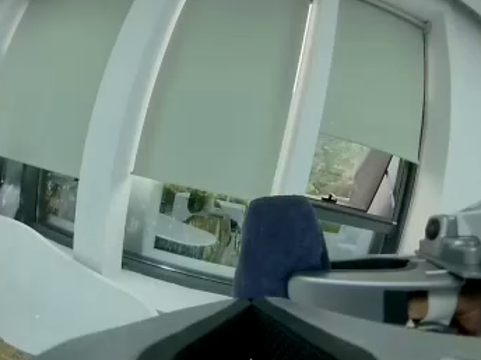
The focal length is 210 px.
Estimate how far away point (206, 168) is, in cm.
107.9
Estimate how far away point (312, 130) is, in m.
0.91
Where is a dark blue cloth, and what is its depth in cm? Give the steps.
Location: (283, 240)
Edges: (241, 246), (325, 246)
Size in the image = 325 − 241 = 84 px
True size ≈ 6.5 cm
Distance from the camera = focal length × true size ÷ size in the image = 210 × 6.5 ÷ 84 = 16.2 cm
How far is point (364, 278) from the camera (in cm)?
12.3
